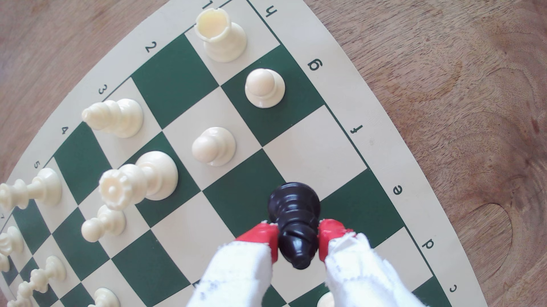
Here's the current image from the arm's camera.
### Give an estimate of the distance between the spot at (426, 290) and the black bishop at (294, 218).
~11.1 centimetres

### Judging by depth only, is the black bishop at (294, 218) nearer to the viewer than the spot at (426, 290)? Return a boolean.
True

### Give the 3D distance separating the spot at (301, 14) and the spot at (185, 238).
13.4 centimetres or so.

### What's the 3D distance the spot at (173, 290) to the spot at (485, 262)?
Best guess: 18.9 centimetres.

